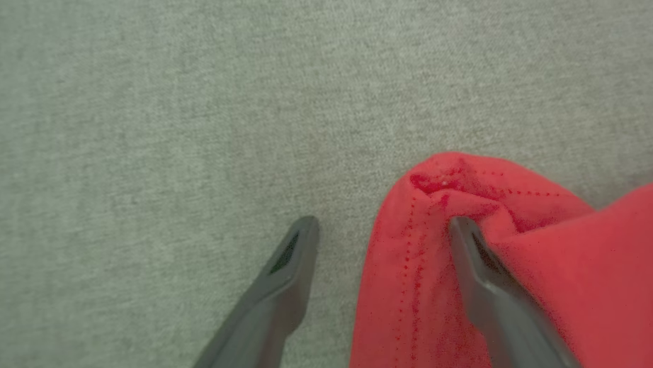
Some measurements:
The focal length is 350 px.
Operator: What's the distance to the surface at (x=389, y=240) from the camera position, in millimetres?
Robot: Approximately 97 millimetres.
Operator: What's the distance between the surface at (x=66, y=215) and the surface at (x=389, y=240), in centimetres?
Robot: Approximately 9.2 centimetres.
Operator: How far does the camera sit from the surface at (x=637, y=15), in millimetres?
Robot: Close to 119 millimetres.
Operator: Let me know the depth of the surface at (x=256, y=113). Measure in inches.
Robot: Maybe 4.3 inches.
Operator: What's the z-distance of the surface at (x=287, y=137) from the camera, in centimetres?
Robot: Looks like 10.7 centimetres.
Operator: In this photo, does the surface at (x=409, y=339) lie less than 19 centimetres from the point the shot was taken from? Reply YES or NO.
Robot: YES
